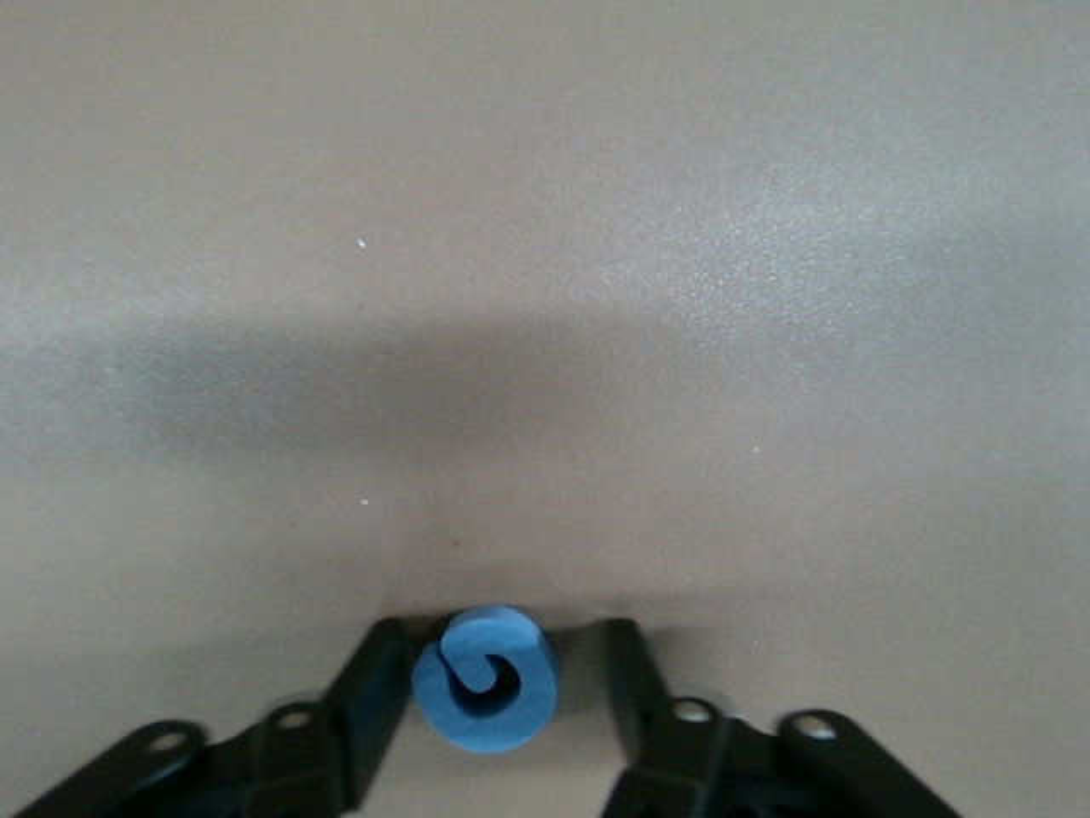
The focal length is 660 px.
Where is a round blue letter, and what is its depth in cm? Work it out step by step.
Pixel: (486, 677)
Opposite edges: (441, 733), (540, 629)
Span in pixels = √((540 − 441)² + (733 − 629)²) = 144 px
Actual span ≈ 3.3 cm
Depth = focal length × actual span / span in pixels = 660 × 3.3 / 144 = 15.1 cm
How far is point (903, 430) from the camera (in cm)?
14.5
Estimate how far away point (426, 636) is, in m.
0.153
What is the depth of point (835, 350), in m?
0.144
